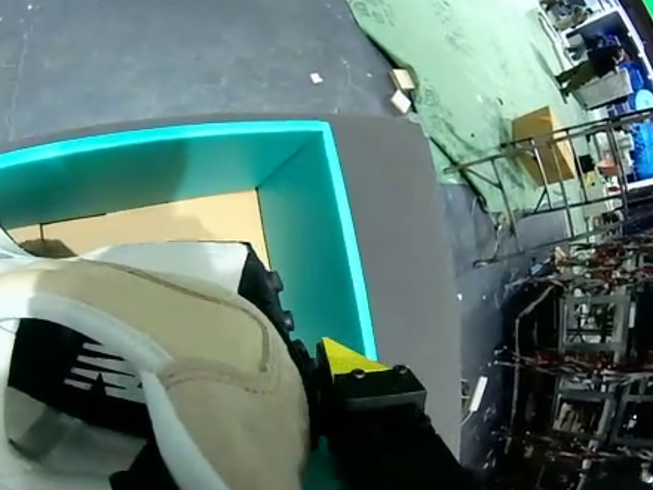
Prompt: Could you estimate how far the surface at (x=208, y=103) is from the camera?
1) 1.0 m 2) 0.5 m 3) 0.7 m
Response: 1)

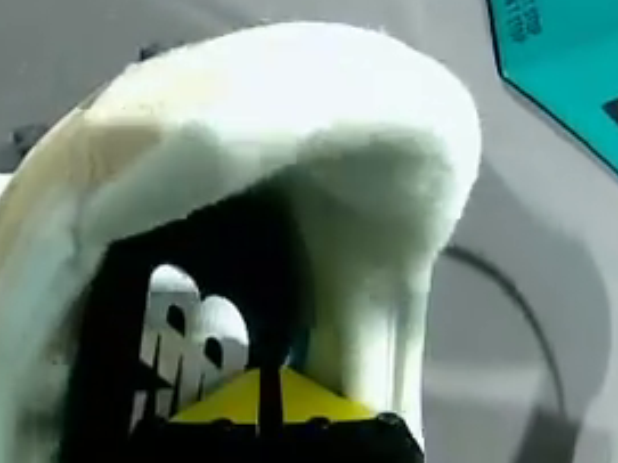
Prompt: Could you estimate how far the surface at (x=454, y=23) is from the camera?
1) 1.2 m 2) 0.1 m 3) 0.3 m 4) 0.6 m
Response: 3)

